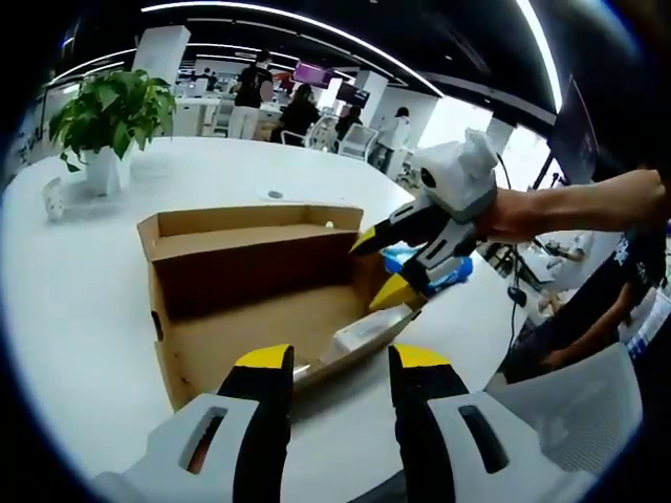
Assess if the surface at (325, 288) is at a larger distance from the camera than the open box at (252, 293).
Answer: yes
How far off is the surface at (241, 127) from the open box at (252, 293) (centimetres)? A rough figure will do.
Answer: 277cm
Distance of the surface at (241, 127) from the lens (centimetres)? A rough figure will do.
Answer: 224cm
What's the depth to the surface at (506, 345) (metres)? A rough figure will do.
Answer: 0.37m
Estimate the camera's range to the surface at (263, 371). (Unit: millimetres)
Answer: 81mm
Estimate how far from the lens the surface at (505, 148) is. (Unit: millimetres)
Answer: 3467mm
